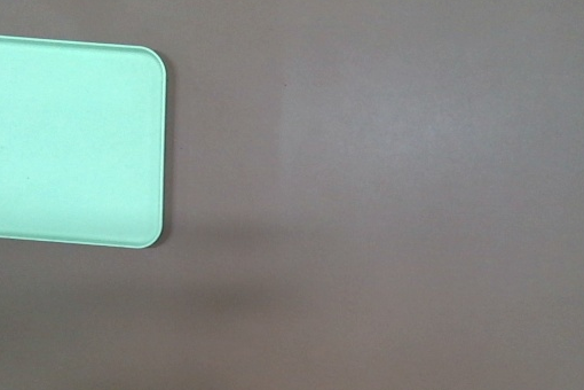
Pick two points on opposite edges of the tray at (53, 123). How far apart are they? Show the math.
Real span ≈ 26.7 cm
Opposite edges: (42, 240), (58, 41)
Apparent span = √((58 − 42)² + (240 − 41)²) = 200 px
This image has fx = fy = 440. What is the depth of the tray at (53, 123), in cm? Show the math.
Distance from the camera = focal length × real span / apparent span = 440 × 26.7 / 200 = 58.7 cm
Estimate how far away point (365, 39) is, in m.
0.567
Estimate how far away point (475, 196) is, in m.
0.598
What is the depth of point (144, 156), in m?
0.596
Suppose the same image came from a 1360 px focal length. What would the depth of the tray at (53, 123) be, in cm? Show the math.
Distance from the camera = focal length × real span / apparent span = 1360 × 26.7 / 200 = 181.6 cm
